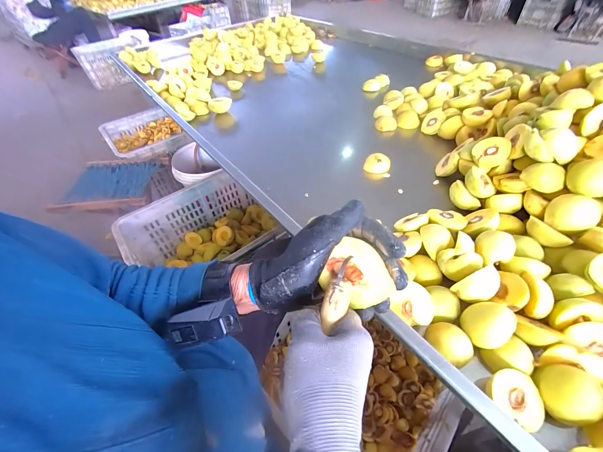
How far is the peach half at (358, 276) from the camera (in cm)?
26.8
